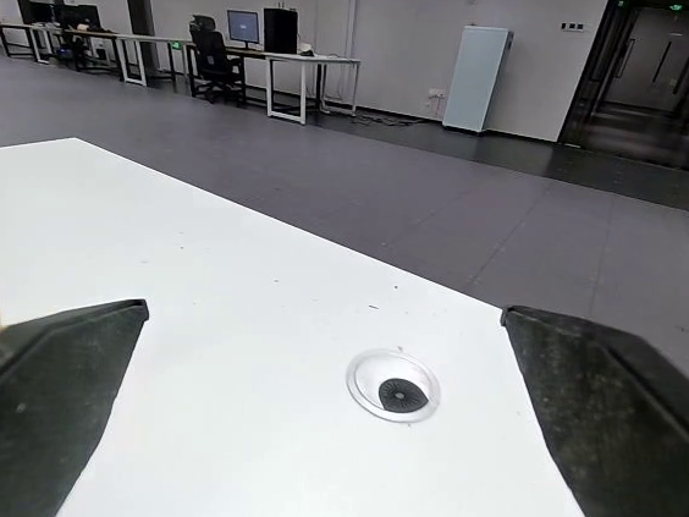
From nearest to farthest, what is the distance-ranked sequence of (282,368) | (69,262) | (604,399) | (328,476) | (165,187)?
(604,399), (328,476), (282,368), (69,262), (165,187)

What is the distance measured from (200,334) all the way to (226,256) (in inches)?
4.58

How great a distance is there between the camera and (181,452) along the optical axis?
0.174 meters

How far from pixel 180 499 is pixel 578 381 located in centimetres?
16.8

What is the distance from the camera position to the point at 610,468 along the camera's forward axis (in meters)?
0.063

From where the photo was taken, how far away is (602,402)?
65 mm

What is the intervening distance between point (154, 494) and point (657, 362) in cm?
18.8

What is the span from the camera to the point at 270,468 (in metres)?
0.173

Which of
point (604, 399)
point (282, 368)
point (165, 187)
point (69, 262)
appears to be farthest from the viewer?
point (165, 187)

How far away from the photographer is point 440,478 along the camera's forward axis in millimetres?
181

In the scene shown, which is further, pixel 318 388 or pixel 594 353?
pixel 318 388

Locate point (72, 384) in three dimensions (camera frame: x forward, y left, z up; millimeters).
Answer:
(67, 52, -24)

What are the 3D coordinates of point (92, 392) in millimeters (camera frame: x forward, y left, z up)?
(73, 53, -28)

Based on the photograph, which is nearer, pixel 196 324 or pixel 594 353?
pixel 594 353

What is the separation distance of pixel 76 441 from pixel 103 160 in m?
0.604

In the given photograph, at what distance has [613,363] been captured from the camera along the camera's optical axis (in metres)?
0.064

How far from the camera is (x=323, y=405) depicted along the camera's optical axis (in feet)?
0.685

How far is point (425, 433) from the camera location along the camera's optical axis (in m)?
0.202

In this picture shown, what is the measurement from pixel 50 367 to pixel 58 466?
0.019 m

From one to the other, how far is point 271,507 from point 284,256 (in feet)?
0.782

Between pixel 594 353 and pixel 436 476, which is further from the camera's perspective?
pixel 436 476

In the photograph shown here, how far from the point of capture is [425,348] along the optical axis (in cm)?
26.4

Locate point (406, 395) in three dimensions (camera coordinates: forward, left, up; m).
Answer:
(0.223, -0.038, -0.084)
